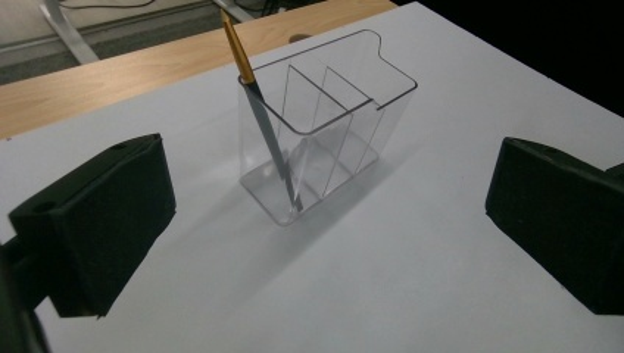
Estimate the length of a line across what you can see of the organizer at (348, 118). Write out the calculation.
Real size ≈ 14.3 cm
Opposite edges: (241, 168), (386, 62)
Apparent size = √((386 - 241)² + (168 - 62)²) = 180 px
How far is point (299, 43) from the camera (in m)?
0.41
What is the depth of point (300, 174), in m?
0.20
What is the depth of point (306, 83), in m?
0.21
